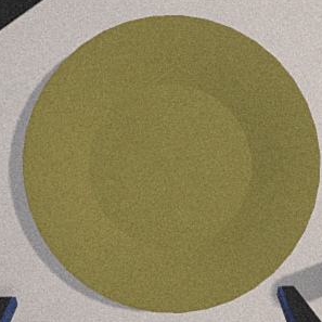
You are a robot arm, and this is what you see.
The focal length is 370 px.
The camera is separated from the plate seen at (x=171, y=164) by 31.6 cm.
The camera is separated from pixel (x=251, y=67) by 29.6 cm.
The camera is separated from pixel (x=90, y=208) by 32.1 cm.
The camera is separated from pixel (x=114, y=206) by 32.2 cm.
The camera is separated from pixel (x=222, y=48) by 29.8 cm.
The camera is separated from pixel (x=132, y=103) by 31.7 cm.
